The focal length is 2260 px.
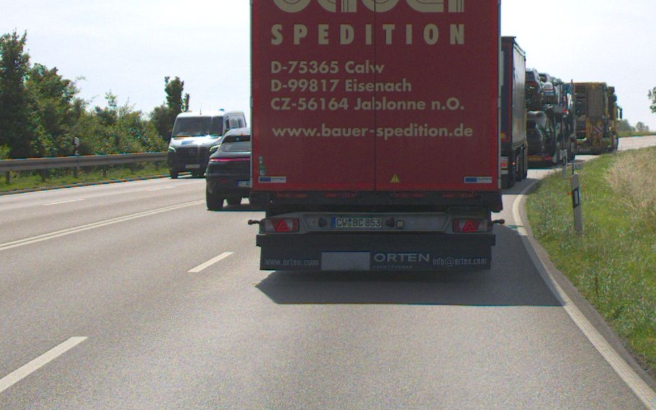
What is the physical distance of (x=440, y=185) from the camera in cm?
2247

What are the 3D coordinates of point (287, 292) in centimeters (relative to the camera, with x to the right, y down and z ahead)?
(-40, 84, 2197)

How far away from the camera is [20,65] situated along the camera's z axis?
2985 inches

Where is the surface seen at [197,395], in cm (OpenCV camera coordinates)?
(-76, 110, 1320)

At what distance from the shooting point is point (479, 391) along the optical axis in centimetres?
1345

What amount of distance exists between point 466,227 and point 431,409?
10.2m

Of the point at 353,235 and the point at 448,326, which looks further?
the point at 353,235

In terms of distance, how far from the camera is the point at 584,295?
21.2m

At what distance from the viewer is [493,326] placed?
58.7ft

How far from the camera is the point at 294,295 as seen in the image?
20.9 metres

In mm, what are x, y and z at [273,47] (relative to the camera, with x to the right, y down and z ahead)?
(-536, -1544, 22319)

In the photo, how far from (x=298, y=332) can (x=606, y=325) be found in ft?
8.38

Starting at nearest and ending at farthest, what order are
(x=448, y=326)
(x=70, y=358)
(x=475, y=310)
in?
(x=70, y=358), (x=448, y=326), (x=475, y=310)

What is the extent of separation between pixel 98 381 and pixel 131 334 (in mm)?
2879

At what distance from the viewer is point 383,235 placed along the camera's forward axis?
83.5 ft

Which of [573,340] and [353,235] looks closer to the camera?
[573,340]

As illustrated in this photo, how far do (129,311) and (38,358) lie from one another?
12.6 feet

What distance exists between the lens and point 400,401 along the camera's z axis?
12765mm

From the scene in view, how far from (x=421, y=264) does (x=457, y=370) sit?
8.05 m

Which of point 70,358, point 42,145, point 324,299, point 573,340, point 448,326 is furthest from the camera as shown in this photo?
point 42,145

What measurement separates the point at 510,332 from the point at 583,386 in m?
3.60

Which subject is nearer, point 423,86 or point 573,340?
point 573,340

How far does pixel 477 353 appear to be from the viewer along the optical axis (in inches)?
617
